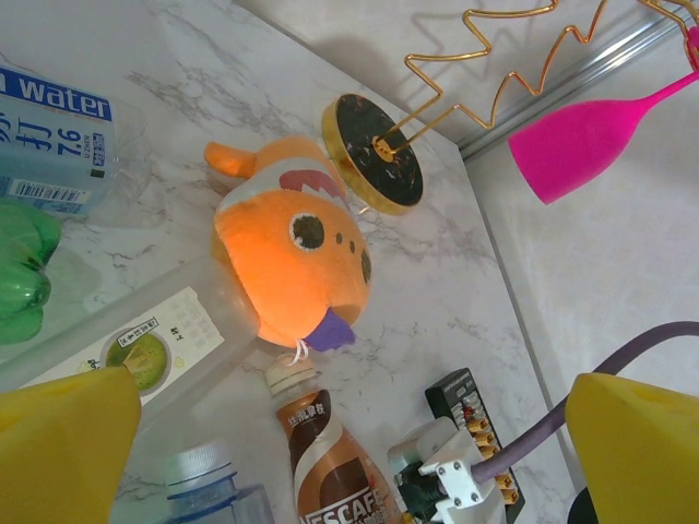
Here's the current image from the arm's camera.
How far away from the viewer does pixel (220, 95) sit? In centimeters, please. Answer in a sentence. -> The estimated depth of pixel (220, 95) from the camera is 37.2 cm.
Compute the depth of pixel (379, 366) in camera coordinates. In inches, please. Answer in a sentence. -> The depth of pixel (379, 366) is 14.9 in.
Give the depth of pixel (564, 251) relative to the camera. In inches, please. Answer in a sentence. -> Pixel (564, 251) appears at a camera distance of 25.8 in.
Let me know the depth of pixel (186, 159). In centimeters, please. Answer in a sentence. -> Measured from the camera, pixel (186, 159) is 31.7 cm away.
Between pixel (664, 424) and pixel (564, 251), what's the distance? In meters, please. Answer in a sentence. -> The straight-line distance between pixel (664, 424) and pixel (564, 251) is 0.653 m.
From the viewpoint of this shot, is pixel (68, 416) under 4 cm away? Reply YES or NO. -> NO.
